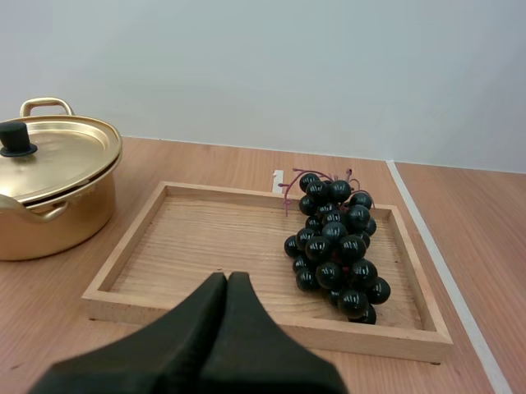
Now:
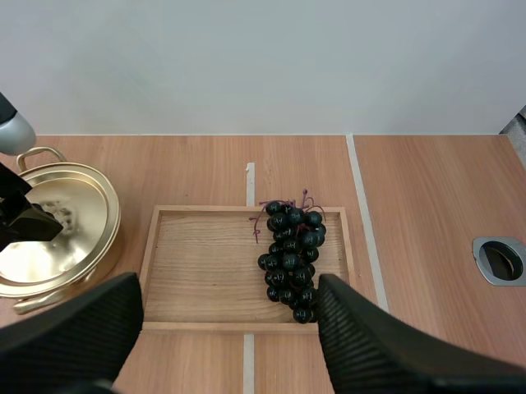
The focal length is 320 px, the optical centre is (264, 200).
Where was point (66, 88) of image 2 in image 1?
[102, 70]
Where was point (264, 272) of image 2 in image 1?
[291, 262]
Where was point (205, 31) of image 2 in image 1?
[254, 12]
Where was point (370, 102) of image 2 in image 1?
[414, 117]
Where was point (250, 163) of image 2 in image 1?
[278, 170]
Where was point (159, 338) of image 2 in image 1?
[120, 330]
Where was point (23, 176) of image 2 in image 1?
[22, 121]
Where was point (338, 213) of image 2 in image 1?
[388, 212]
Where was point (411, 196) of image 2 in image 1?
[476, 215]
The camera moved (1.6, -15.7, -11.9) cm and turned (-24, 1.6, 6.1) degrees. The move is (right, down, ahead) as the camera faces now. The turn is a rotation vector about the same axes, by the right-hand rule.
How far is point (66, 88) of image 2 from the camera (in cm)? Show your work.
Same point in image 1: (102, 70)
Lens distortion: small
Without the rotation = (102, 70) rotated by (24, -1.6, -6.1) degrees = (10, -108)
Disparity in y = -108 - 88 = -196 px
Pixels from centre = -108 - 200 = -308 px
Depth = (focal length * move down - pixels from centre * move ahead) / disparity = (320 * (-15.7) - (-308) * (-11.9)) / (-196) = (-5024 - 3665.2) / (-196) = -8689.2 / (-196) = 44.3 cm
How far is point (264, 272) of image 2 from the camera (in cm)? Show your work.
Same point in image 1: (291, 262)
Lens distortion: small
Without the rotation = (291, 262) rotated by (24, -1.6, -6.1) degrees = (281, 123)
Disparity in y = 123 - 272 = -149 px
Pixels from centre = 123 - 200 = -77 px
Depth = (focal length * move down - pixels from centre * move ahead) / disparity = (320 * (-15.7) - (-77) * (-11.9)) / (-149) = (-5024 - 916.3) / (-149) = -5940.3 / (-149) = 39.9 cm
